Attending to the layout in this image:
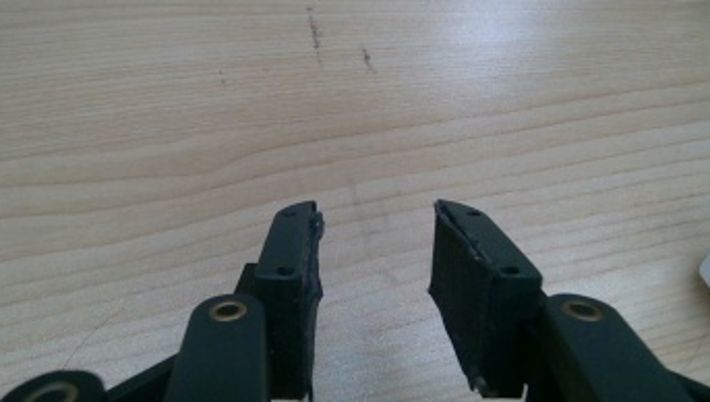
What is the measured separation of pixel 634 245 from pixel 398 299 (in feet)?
0.289

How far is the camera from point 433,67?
200mm

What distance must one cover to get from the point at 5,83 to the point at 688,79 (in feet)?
0.967

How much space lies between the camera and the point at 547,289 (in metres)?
0.150

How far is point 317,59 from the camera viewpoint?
0.196 metres

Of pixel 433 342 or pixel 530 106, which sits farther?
pixel 530 106

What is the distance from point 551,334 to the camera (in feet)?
0.231

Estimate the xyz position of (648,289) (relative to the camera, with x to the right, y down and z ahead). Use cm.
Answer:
(9.8, 3.0, 15.4)

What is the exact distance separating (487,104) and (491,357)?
0.135 m

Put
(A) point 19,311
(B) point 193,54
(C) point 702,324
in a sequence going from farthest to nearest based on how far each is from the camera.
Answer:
(B) point 193,54, (C) point 702,324, (A) point 19,311

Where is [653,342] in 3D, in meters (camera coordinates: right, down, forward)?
(0.093, 0.045, 0.144)

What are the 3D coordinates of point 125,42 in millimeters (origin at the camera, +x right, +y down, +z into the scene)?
(-101, -69, 191)

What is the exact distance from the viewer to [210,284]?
13.8cm

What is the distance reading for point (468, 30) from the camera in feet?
0.710

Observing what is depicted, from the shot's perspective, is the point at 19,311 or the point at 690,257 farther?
the point at 690,257

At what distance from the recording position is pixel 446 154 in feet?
0.576

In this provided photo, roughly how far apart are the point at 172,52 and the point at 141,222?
0.084 meters

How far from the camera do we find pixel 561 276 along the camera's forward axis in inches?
6.04

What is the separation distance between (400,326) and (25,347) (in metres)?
0.111

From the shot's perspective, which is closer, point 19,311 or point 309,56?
point 19,311

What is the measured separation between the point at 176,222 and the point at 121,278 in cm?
2.5

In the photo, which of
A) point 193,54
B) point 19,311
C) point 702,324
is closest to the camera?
point 19,311

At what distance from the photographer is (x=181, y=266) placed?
140mm
